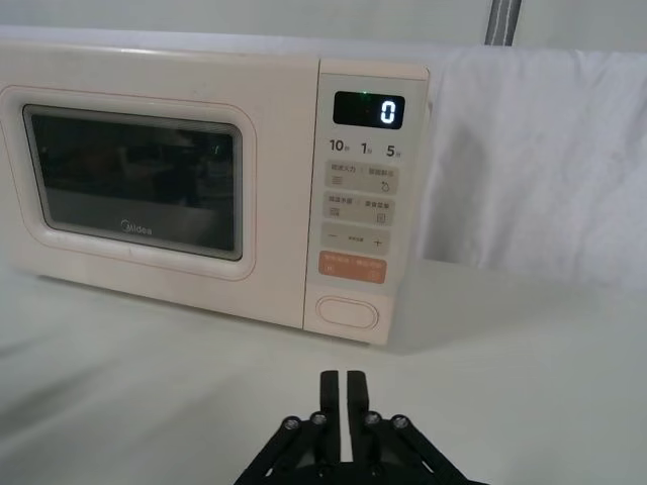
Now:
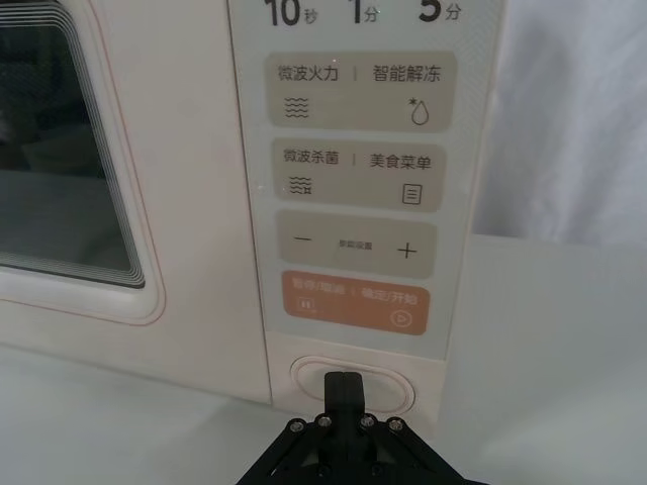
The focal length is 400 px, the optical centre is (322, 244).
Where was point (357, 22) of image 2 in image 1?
[364, 153]
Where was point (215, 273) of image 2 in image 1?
[286, 251]
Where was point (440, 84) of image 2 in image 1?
[393, 177]
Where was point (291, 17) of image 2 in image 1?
[339, 148]
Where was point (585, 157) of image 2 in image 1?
[497, 212]
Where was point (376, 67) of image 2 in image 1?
[370, 168]
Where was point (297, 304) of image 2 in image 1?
[325, 268]
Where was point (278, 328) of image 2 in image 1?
[313, 281]
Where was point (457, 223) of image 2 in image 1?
[398, 231]
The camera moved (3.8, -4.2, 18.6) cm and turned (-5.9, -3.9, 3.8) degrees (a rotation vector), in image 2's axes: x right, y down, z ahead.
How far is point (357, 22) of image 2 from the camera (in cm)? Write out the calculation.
In image 1: (364, 153)
Lens distortion: small
Without the rotation = (364, 153) rotated by (5.9, 3.9, -3.8) degrees = (386, 104)
Parallax in y = 104 - 22 = 82 px
Pixels from centre = 104 - 244 = -140 px
Depth = (focal length × move down - pixels from centre × move ahead) / parallax = (400 × (-4.2) - (-140) × 18.6) / 82 = (-1680 - (-2604)) / 82 = 924 / 82 = 11.3 cm
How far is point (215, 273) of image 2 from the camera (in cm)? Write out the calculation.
In image 1: (286, 251)
Lens distortion: small
Without the rotation = (286, 251) rotated by (5.9, 3.9, -3.8) degrees = (312, 211)
Parallax in x = 312 - 215 = 97 px
Pixels from centre = 312 - 322 = -10 px
Depth = (focal length × move right - pixels from centre × move ahead) / parallax = (400 × 3.8 - (-10) × 18.6) / 97 = (1520 - (-186)) / 97 = 1706 / 97 = 17.6 cm
